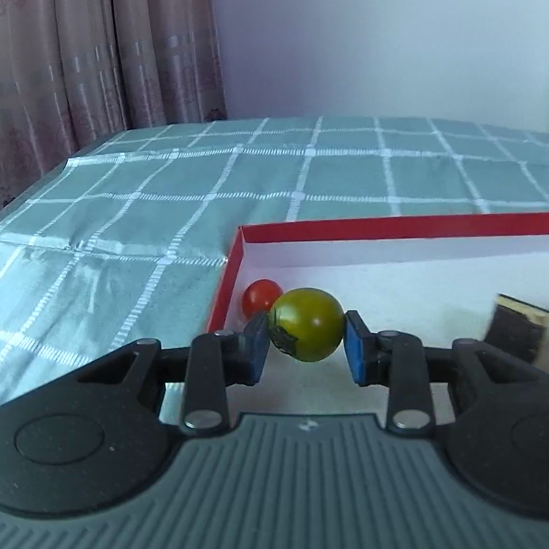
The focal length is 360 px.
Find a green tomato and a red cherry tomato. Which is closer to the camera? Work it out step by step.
Green tomato: at (308, 329), depth ≈ 13.9 cm
Red cherry tomato: at (261, 296), depth ≈ 20.3 cm
Compare the depths: 13.9 < 20.3
Closer: green tomato
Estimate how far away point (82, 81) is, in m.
0.672
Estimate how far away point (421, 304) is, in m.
0.217
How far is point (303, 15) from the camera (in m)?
1.005
